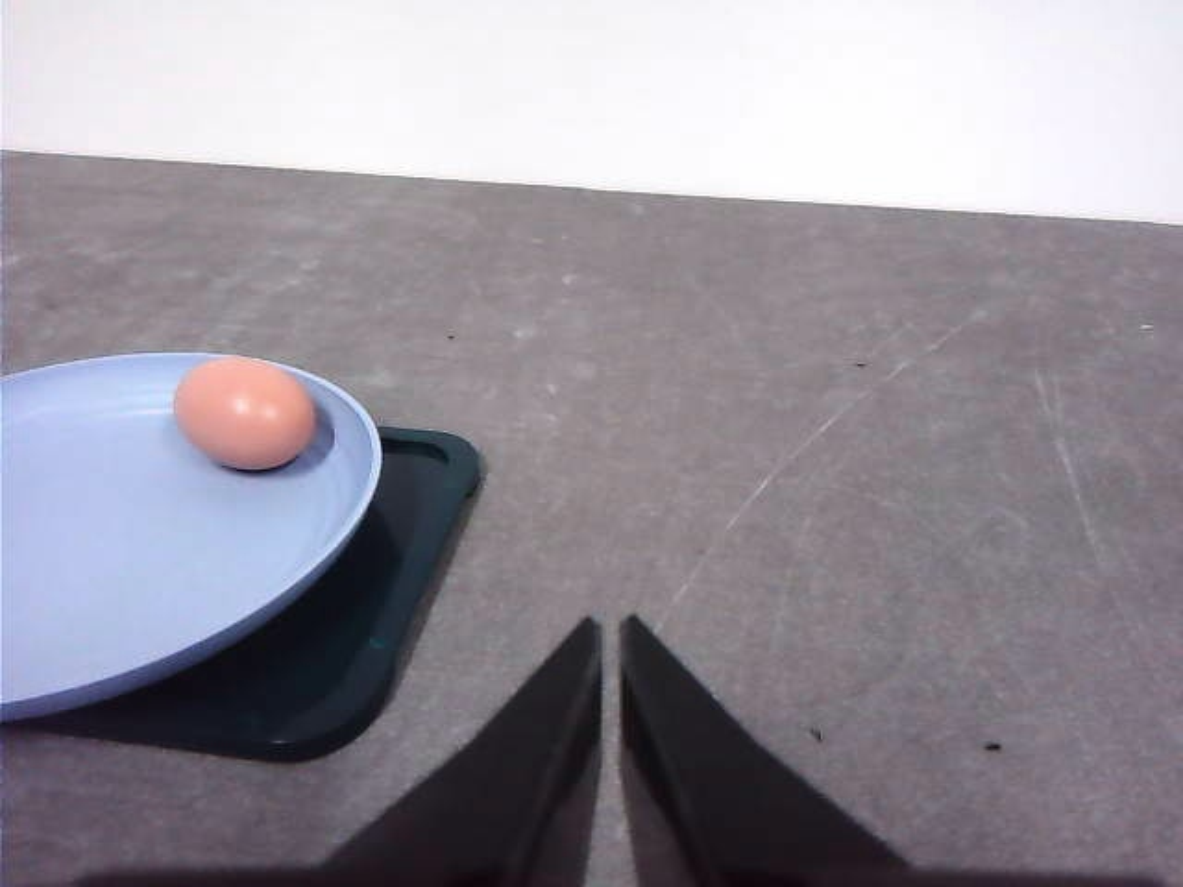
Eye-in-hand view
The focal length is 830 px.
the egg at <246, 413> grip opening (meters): 0.054
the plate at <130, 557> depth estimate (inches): 11.7
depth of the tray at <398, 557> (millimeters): 306
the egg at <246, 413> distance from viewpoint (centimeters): 31.8
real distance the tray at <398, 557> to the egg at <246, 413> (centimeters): 8.1
